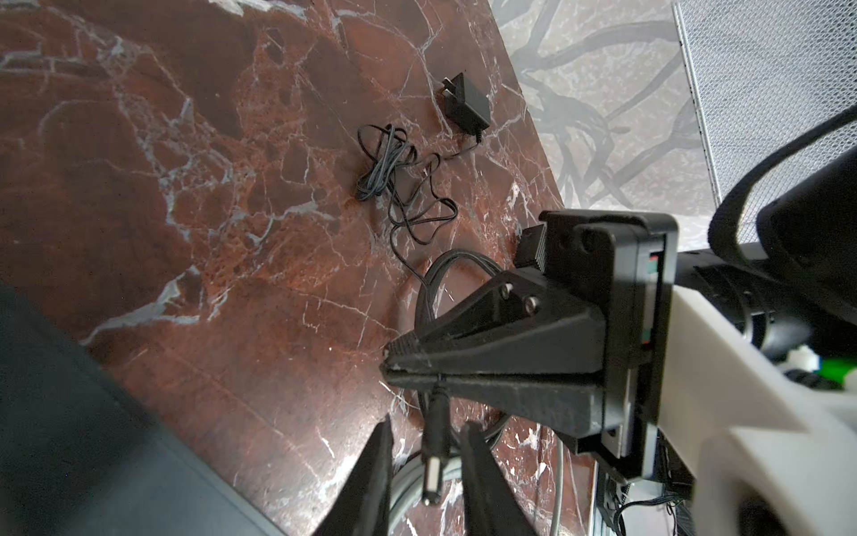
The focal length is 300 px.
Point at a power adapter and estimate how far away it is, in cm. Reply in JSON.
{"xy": [465, 103], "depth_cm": 29.9}
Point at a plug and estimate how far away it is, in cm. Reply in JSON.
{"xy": [434, 456], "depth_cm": 8.7}
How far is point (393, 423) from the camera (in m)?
0.198
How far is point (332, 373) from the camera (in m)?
0.174
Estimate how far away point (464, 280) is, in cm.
28.6
